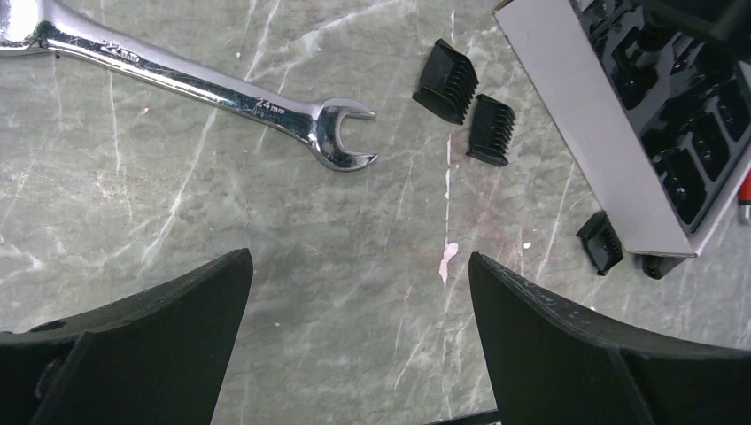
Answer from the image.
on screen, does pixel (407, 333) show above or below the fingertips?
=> below
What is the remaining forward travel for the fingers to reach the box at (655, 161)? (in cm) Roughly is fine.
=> 16
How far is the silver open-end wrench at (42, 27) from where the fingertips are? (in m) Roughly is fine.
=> 0.19
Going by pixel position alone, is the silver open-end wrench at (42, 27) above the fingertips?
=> yes
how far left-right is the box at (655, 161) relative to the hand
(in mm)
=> 240 right
